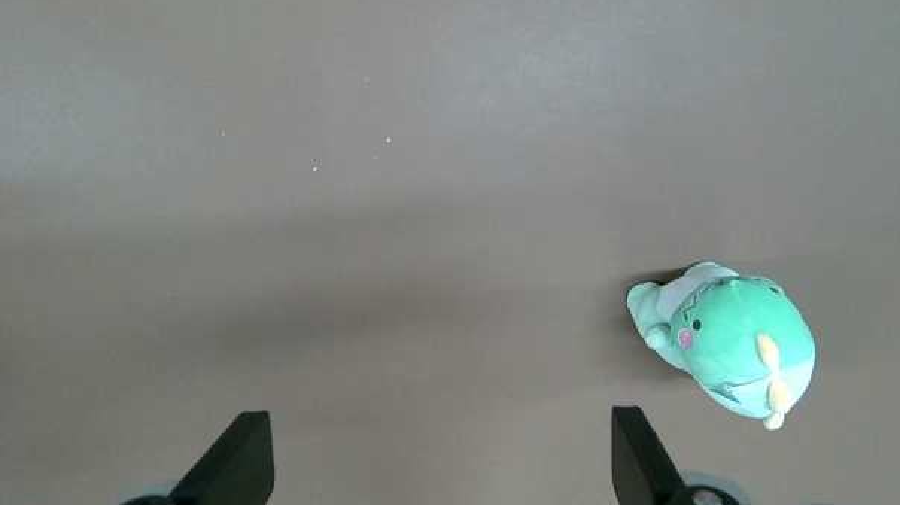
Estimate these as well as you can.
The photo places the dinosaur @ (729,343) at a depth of 43.6 centimetres.
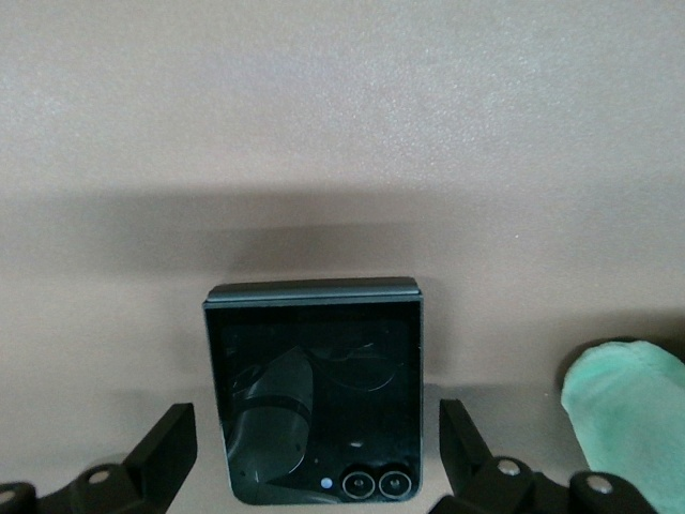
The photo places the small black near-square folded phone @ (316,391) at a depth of 13.4 centimetres.
